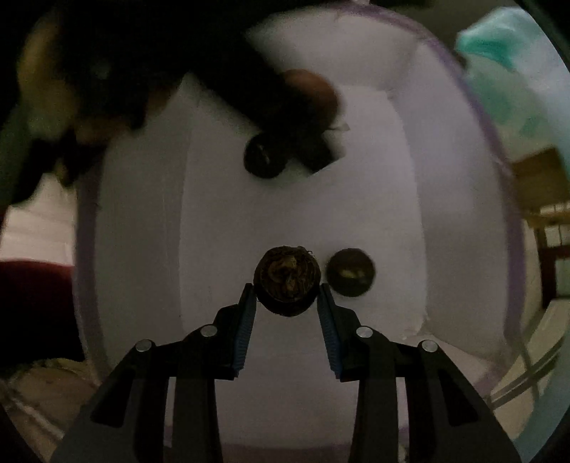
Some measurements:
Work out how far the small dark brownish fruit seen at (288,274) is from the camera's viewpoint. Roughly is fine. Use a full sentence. The camera depth at the small dark brownish fruit seen at (288,274) is 11 centimetres.
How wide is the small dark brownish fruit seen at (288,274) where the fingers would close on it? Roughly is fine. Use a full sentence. The real width of the small dark brownish fruit seen at (288,274) is roughly 3 centimetres.
